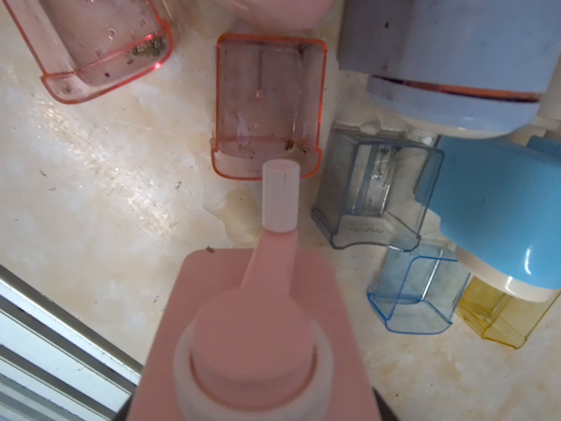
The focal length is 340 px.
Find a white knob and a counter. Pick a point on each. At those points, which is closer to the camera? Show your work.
White knob: at (281, 198), depth ≈ 12.1 cm
Counter: at (25, 150), depth ≈ 17.8 cm
Compare the depths: 12.1 < 17.8
Closer: white knob
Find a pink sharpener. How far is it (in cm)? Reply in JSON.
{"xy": [256, 334], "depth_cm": 7.6}
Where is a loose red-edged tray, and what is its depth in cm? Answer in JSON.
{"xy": [73, 10], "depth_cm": 15.6}
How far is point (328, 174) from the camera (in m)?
0.213
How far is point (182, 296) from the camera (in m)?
0.109
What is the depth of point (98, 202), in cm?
19.6
